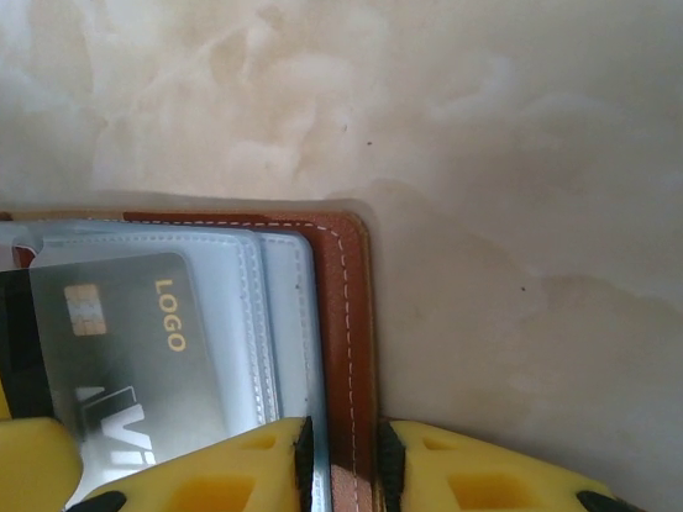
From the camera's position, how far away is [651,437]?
0.229 feet

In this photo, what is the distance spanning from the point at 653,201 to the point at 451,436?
4.6cm

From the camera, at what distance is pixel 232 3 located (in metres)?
0.085

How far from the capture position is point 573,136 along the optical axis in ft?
0.212

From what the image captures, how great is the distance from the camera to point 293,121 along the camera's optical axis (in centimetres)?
8.5

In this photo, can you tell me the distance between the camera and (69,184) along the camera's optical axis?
0.394 feet

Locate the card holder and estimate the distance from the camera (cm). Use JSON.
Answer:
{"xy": [347, 289], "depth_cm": 8.6}

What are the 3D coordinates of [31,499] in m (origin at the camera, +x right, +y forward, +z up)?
(-0.057, 0.089, -0.045)

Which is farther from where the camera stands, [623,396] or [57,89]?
[57,89]

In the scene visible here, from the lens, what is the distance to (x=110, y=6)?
0.324ft

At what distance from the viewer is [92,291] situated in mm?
105

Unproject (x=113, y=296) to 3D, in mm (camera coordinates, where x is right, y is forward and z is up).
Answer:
(-49, 104, -9)

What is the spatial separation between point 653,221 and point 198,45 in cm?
8.1

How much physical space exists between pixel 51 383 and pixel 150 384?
2.9cm

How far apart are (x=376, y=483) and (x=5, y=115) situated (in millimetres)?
127

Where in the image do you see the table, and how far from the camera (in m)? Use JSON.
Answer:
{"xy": [536, 130], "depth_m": 0.067}

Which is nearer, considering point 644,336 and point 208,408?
point 644,336

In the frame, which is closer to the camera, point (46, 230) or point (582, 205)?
point (582, 205)

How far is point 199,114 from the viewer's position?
0.095 meters
